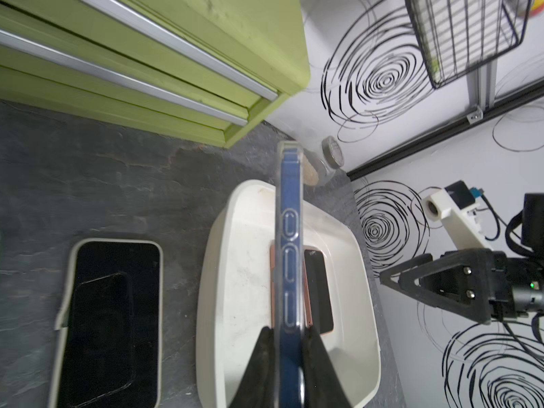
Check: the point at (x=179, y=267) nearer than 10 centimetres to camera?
No
